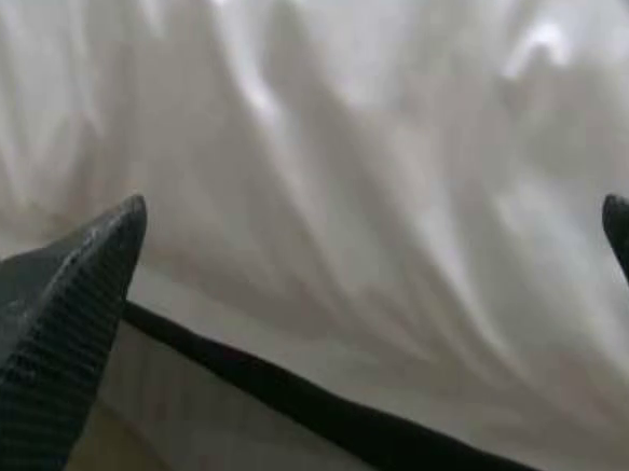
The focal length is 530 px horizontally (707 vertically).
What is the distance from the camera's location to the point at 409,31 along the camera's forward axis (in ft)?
0.895

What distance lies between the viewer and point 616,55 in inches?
9.46

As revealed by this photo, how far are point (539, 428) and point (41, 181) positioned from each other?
347 millimetres

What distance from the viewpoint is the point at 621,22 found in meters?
0.238

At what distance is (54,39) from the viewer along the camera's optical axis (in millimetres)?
351

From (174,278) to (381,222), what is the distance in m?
0.174

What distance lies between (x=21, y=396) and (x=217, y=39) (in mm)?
250

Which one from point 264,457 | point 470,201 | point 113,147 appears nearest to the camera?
point 470,201

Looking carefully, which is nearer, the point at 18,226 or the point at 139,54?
the point at 139,54

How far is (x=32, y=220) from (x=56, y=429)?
0.363 m

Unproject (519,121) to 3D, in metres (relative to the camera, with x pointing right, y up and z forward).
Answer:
(0.104, 0.043, 0.259)

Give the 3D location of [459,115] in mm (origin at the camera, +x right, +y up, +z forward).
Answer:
(76, 47, 270)

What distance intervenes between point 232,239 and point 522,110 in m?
0.181

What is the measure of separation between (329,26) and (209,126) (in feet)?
0.286

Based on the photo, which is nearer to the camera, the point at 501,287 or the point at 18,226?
the point at 501,287

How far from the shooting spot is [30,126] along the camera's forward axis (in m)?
0.371

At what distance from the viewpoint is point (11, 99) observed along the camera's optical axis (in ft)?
1.221

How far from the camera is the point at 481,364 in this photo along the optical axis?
11.34 inches

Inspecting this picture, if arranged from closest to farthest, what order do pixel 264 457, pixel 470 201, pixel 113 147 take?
1. pixel 470 201
2. pixel 113 147
3. pixel 264 457

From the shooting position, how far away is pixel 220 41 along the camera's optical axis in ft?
1.000

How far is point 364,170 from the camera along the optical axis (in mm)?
291

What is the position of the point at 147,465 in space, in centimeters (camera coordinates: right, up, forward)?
(-19.7, -20.4, 64.5)

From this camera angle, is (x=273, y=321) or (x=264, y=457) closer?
(x=273, y=321)
